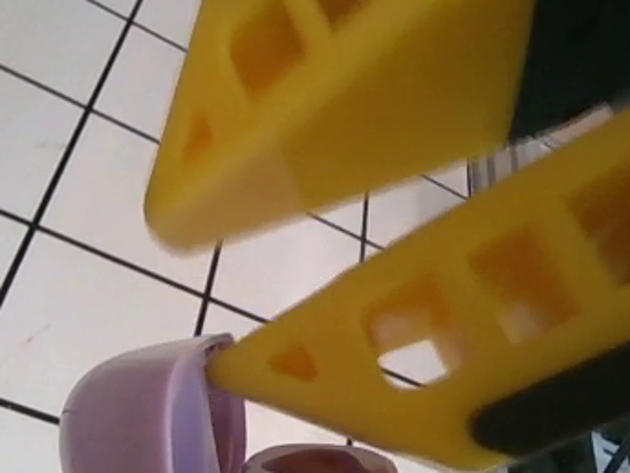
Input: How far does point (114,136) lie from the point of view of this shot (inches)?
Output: Roughly 17.5 inches.
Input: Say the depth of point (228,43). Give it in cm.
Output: Looks like 9.3 centimeters.
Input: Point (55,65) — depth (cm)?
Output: Point (55,65) sits about 45.3 centimeters away.
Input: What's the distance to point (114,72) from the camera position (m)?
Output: 0.478 meters or so.
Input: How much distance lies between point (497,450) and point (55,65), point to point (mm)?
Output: Looks like 441 millimeters.
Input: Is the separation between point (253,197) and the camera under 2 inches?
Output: no
